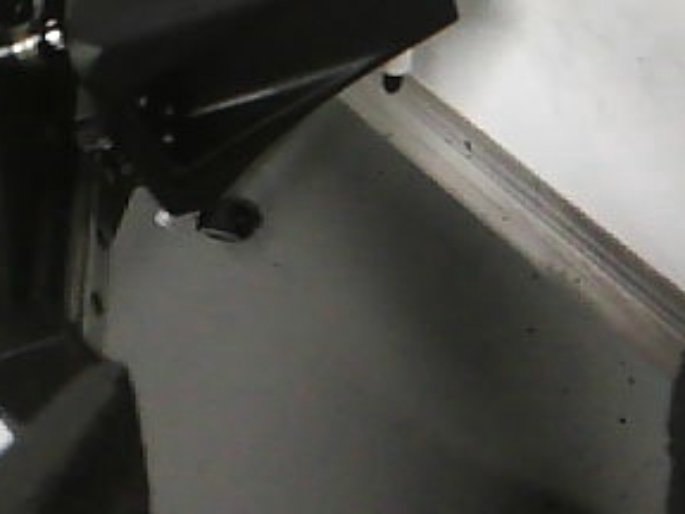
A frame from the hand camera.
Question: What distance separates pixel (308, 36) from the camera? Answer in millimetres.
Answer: Estimated at 221 mm.

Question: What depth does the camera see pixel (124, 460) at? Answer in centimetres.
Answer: Somewhere near 11.1 cm.

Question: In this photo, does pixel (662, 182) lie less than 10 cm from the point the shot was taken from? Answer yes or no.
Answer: No

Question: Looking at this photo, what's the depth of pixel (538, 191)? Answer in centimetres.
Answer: I'd say 27.0 cm.

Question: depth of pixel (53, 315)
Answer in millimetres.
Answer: It's 199 mm away.

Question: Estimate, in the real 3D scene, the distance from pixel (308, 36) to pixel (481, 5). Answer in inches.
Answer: It comes to 2.3 in.

